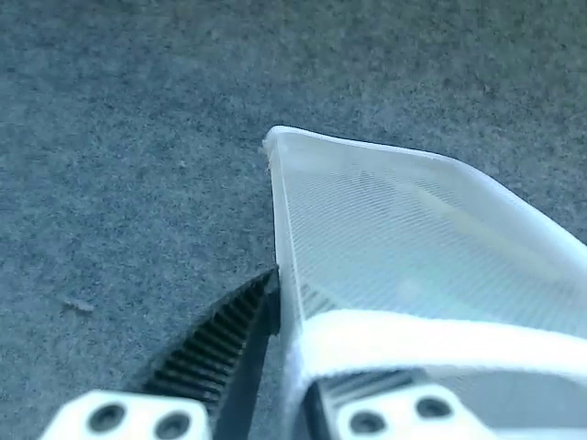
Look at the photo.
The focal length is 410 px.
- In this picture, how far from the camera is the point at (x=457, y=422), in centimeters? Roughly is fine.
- 7 cm
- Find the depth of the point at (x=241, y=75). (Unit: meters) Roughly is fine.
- 0.33 m
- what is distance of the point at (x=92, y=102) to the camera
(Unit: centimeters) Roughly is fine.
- 33 cm
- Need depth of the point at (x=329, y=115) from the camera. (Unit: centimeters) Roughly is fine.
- 33 cm
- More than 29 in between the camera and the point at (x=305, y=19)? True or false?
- false
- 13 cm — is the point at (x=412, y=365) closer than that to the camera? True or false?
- true
